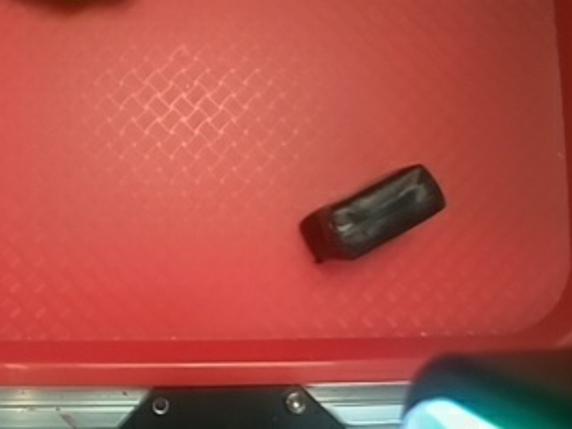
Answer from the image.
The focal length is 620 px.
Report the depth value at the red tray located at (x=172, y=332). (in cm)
27.8 cm
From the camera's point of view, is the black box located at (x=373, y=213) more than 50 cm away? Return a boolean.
False
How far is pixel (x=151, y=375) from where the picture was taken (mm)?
260 mm
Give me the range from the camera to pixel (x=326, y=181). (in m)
0.298 m
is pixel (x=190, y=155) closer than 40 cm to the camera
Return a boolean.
True
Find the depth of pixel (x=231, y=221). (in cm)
28.8 cm
